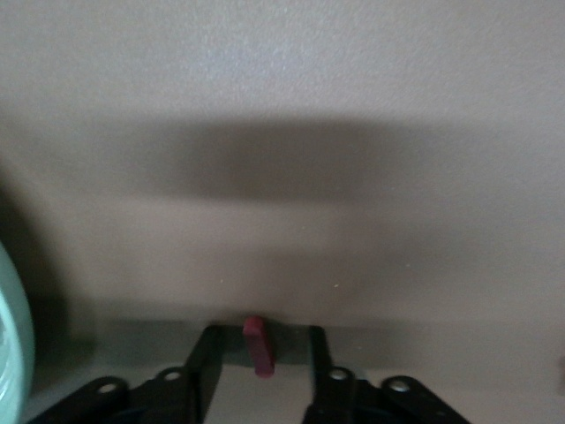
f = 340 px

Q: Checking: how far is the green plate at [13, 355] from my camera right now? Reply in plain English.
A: The green plate at [13, 355] is at a depth of 12.1 centimetres.
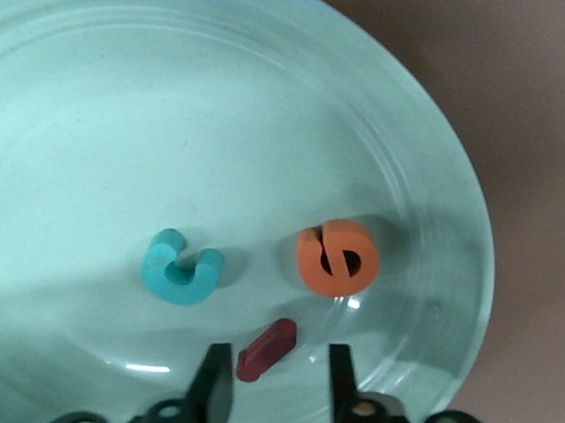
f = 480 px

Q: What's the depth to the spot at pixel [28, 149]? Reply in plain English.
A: The spot at pixel [28, 149] lies at roughly 14.2 centimetres from the camera.
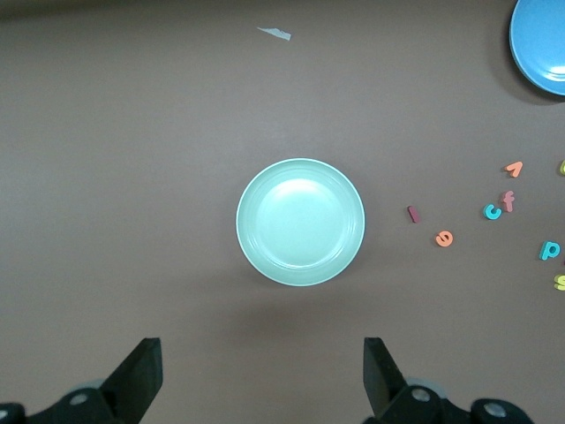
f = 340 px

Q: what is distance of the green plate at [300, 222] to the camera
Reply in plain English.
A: By my estimate, the green plate at [300, 222] is 54.6 centimetres from the camera.
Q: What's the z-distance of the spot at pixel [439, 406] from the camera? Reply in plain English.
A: The distance between the lens and the spot at pixel [439, 406] is 9.9 centimetres.
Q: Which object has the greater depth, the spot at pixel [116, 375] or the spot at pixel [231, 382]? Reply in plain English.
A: Of the pair the spot at pixel [116, 375] and the spot at pixel [231, 382], the one farther out is the spot at pixel [231, 382].
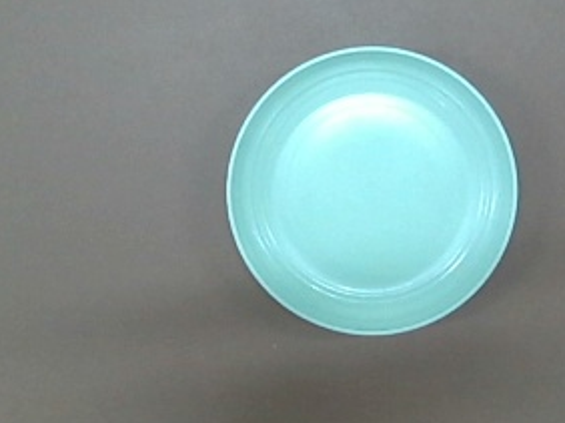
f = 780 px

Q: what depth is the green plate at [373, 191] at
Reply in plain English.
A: The distance between the lens and the green plate at [373, 191] is 54.5 centimetres.
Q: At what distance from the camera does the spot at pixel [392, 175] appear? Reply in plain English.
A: By my estimate, the spot at pixel [392, 175] is 54.2 centimetres from the camera.
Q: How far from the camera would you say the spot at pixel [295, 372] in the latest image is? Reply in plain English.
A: The distance between the lens and the spot at pixel [295, 372] in the latest image is 56.8 centimetres.
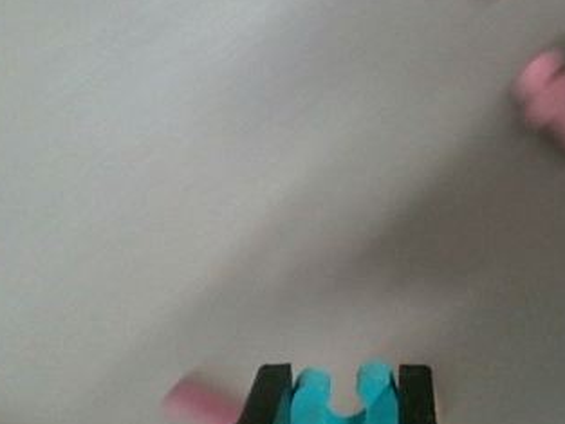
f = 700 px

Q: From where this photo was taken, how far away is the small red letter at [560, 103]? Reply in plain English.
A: The distance between the lens and the small red letter at [560, 103] is 19.8 centimetres.
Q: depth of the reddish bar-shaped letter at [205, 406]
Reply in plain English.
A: The estimated depth of the reddish bar-shaped letter at [205, 406] from the camera is 25.2 centimetres.
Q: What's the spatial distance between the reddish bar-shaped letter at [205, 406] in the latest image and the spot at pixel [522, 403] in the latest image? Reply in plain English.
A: Measured in 3D, the distance from the reddish bar-shaped letter at [205, 406] in the latest image to the spot at pixel [522, 403] in the latest image is 10.9 centimetres.
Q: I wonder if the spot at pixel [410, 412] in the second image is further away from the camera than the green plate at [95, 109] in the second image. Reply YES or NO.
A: YES.
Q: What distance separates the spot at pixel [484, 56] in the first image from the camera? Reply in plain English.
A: The spot at pixel [484, 56] in the first image appears at a camera distance of 11.7 centimetres.
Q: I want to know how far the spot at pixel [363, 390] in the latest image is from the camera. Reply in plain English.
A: By my estimate, the spot at pixel [363, 390] in the latest image is 16.8 centimetres from the camera.
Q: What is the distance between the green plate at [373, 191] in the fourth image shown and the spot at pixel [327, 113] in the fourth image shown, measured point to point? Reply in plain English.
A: Measured point to point, the green plate at [373, 191] in the fourth image shown and the spot at pixel [327, 113] in the fourth image shown are 6.4 centimetres apart.
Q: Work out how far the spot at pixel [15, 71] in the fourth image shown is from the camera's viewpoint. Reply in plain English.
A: From the lens, the spot at pixel [15, 71] in the fourth image shown is about 55.6 centimetres away.
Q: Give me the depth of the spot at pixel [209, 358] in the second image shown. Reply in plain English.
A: The camera is separated from the spot at pixel [209, 358] in the second image shown by 15.2 centimetres.
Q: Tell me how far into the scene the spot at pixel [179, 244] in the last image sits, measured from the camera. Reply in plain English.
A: The spot at pixel [179, 244] in the last image sits 23.6 centimetres from the camera.
